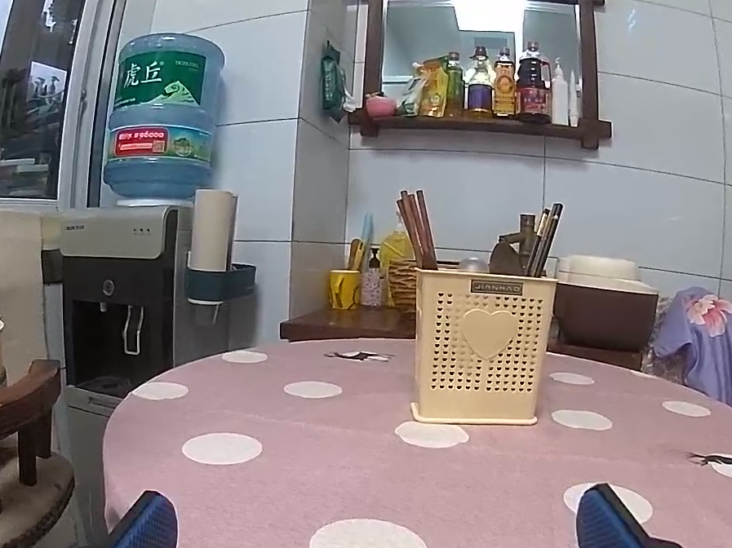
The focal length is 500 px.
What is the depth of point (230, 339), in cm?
121.8
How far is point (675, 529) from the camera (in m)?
0.289
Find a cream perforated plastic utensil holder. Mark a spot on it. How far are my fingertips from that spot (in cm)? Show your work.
Where the fingertips would meet: pixel (375, 479), depth ≈ 13.1 cm
Cream perforated plastic utensil holder: pixel (481, 329), depth ≈ 48.4 cm
Forward = object depth - fingertip depth = 48.4 - 13.1 = 35.3 cm
Right of the fingertips ≈ 10.4 cm
Down from the fingertips ≈ -5.4 cm
Distance = sqrt(forward^2 + right^2 + down^2) = sqrt(35.3^2 + 10.4^2 + (-5.4)^2) = 37.2 cm
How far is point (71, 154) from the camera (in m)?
0.995
